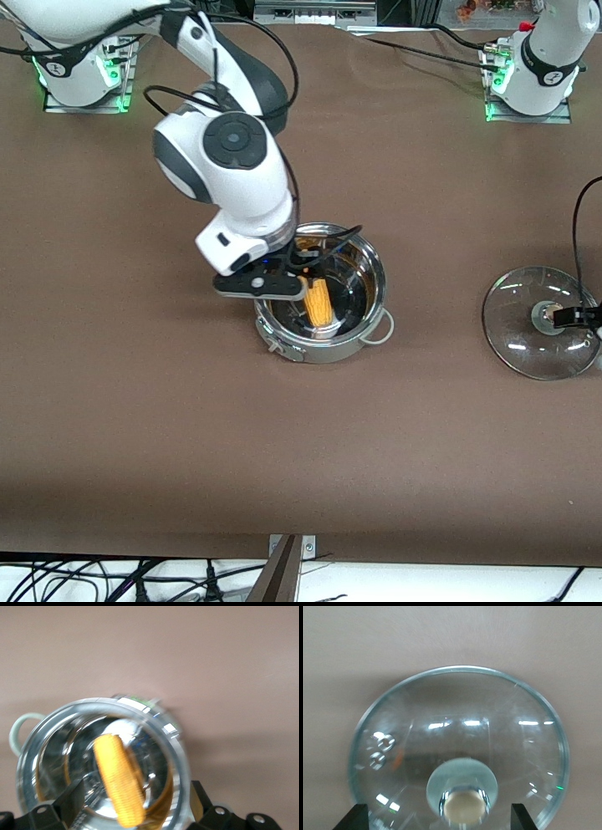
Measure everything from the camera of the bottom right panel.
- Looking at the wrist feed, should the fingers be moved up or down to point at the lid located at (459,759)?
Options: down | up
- up
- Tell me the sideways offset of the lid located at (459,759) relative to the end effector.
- 0.014 m right
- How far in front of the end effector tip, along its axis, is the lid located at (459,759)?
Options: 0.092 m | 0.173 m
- 0.092 m
